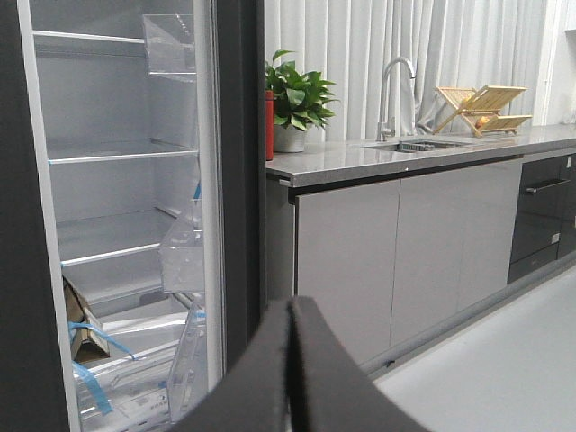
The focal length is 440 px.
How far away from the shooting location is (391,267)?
5.493 ft

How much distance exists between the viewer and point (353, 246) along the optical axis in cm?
149.1

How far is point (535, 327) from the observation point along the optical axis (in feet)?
6.827

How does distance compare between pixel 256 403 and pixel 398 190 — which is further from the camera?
pixel 398 190

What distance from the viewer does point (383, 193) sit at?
1.567 metres

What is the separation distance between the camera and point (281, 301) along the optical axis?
4.34 inches

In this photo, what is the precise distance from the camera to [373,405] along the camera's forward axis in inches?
2.71

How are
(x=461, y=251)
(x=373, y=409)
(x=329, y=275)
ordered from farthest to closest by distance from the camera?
1. (x=461, y=251)
2. (x=329, y=275)
3. (x=373, y=409)

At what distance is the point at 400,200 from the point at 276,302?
1.579m

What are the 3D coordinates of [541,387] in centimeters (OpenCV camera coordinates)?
(93.5, 67.7, 166.3)

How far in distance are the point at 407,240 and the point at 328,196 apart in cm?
48.1

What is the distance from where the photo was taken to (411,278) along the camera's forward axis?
176.9 centimetres

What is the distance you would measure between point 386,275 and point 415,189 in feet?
1.130

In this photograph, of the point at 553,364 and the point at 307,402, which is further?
the point at 553,364

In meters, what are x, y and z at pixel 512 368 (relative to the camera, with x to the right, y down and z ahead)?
(0.883, 0.647, 1.777)

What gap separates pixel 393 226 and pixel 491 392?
0.708 m

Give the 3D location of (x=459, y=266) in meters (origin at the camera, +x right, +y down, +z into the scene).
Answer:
(0.761, 0.273, 2.006)

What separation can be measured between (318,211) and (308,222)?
2.14 inches

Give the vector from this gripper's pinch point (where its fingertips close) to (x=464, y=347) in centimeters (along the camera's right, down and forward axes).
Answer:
(74.5, 57.6, 179.4)

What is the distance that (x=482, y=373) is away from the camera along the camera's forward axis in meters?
1.743

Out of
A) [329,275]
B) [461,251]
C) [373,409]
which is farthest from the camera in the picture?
[461,251]

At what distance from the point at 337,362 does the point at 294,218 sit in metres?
1.227

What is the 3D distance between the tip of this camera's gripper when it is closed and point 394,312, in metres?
1.707

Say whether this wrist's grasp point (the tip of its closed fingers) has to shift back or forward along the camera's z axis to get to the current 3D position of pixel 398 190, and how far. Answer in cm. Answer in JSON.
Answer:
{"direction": "forward", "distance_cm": 149.9}

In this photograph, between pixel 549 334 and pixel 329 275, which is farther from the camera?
pixel 549 334

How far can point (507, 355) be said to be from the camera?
1864mm
